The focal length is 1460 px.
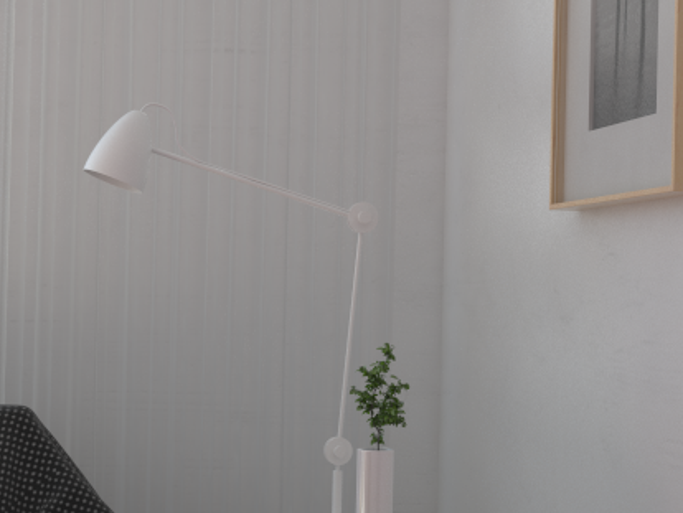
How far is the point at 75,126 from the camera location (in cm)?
281

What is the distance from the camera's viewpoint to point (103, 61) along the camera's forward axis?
2.82m

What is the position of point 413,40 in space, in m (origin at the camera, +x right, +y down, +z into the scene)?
(0.15, -0.45, 3.06)

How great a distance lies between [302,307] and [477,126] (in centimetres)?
50

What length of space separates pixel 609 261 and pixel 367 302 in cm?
77

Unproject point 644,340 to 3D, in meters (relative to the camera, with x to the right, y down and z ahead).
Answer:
(0.45, 0.12, 2.16)

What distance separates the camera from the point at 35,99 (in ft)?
9.11

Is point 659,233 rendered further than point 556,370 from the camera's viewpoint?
No

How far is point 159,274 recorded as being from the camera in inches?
112

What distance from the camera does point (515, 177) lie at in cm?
268

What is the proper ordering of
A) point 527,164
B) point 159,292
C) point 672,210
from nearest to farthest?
point 672,210, point 527,164, point 159,292

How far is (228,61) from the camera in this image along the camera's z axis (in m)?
2.87

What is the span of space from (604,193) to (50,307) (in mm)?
1138

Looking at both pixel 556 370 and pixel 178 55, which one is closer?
pixel 556 370

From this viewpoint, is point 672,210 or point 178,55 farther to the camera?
point 178,55

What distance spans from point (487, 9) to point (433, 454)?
0.92m

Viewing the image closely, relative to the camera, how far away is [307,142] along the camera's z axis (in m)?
2.91

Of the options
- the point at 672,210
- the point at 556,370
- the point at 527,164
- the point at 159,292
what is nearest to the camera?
the point at 672,210

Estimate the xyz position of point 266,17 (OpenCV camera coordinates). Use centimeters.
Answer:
(-15, -47, 290)

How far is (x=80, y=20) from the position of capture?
283 centimetres

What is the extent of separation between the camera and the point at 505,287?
2712 millimetres

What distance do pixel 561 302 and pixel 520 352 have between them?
0.20m

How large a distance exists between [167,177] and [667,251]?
110 cm
